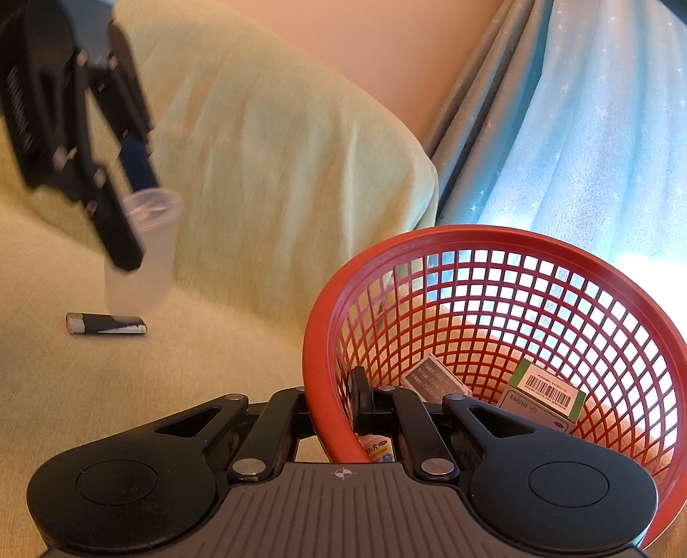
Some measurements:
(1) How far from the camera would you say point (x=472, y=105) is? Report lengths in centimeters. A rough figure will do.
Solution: about 74 cm
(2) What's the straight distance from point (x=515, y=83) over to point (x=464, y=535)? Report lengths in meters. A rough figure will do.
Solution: about 1.09 m
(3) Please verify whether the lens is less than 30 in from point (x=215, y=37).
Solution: yep
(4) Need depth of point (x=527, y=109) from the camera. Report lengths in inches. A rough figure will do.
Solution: about 28 in
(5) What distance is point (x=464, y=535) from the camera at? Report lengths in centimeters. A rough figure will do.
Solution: about 4 cm
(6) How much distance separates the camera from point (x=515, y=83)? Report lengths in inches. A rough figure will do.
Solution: about 28 in
